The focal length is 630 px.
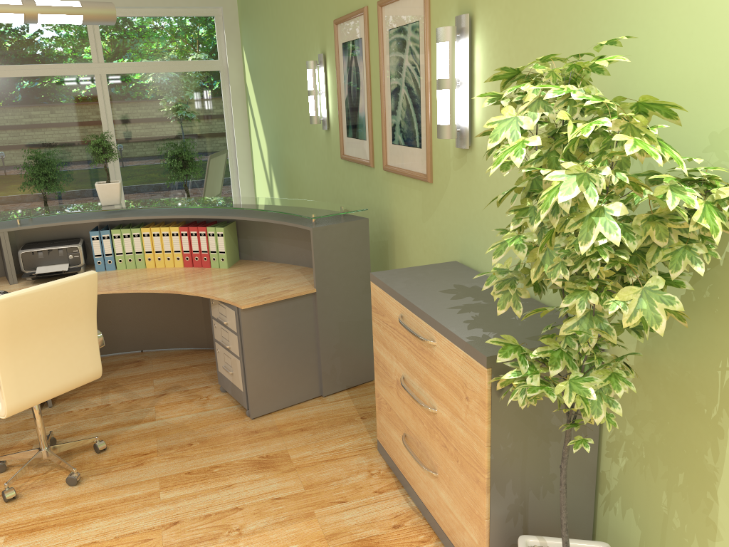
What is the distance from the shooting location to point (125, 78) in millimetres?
8333

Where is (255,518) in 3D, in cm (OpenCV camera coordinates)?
(-49, 109, 283)

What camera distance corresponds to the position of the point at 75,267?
4.23 meters

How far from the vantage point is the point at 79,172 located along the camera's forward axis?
8.43 m

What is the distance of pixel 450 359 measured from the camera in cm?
230

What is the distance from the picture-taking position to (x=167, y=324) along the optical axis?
15.5 ft

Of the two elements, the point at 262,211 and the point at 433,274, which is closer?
the point at 433,274

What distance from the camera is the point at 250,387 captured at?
364 centimetres

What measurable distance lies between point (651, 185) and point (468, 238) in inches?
54.3

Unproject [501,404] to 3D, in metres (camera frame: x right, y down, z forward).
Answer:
(0.46, 0.43, 2.10)

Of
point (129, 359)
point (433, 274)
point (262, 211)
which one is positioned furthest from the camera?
point (129, 359)

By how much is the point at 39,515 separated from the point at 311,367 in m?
1.60

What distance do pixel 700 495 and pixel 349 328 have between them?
234 cm

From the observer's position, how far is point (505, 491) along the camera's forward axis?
2195mm

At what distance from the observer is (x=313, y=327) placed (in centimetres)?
380

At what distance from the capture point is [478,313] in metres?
2.42

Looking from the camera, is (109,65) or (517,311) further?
(109,65)

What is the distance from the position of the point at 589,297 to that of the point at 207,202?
326 centimetres

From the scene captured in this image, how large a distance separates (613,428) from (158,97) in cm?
785

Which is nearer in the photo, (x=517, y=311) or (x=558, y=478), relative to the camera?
(x=517, y=311)

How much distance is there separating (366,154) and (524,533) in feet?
9.01

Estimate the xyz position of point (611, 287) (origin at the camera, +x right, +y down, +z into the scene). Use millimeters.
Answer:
(635, 36, 1620)

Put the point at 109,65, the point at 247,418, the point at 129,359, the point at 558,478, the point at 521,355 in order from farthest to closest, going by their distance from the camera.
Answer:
the point at 109,65, the point at 129,359, the point at 247,418, the point at 558,478, the point at 521,355
